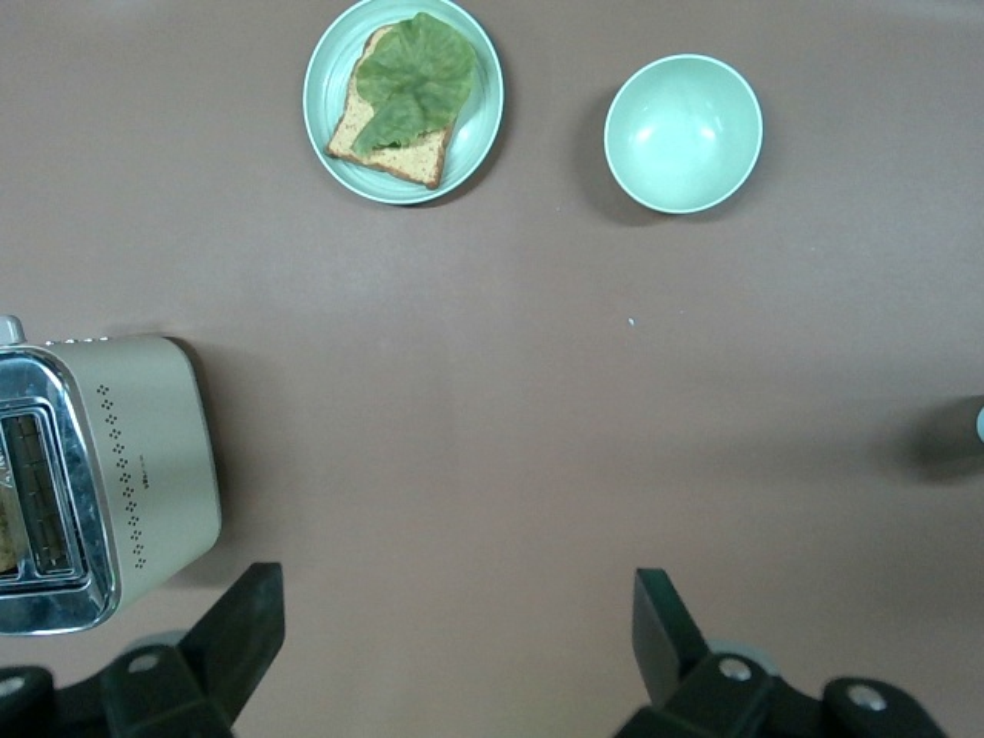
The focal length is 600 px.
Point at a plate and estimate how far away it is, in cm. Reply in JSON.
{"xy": [335, 54], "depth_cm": 58.4}
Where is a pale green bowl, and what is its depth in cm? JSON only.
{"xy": [684, 119], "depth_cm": 55.2}
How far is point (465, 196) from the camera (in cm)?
59.9
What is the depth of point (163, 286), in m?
0.648
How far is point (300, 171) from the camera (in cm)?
61.5
